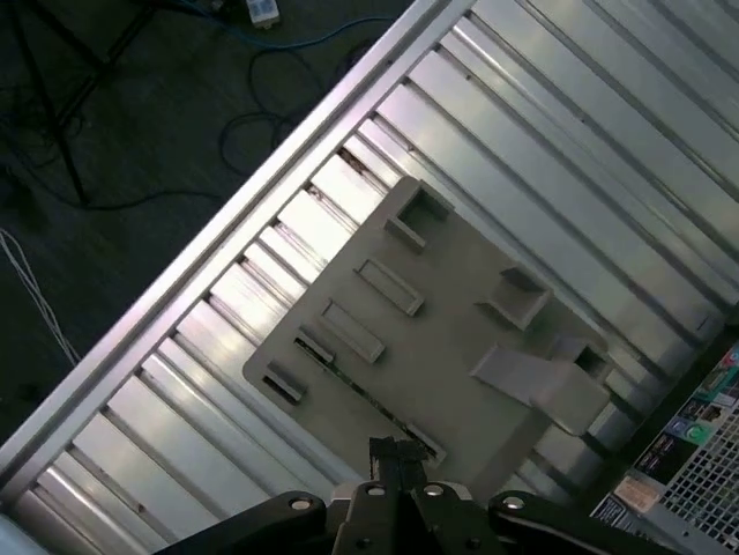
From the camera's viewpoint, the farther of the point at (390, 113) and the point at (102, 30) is the point at (102, 30).
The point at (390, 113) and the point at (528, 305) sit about 0.189 meters from each other.
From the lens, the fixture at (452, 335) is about 0.362 meters away.
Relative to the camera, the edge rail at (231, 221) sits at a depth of 0.367 meters.
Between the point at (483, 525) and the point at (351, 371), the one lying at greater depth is the point at (351, 371).
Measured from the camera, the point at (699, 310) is 0.376 meters away.
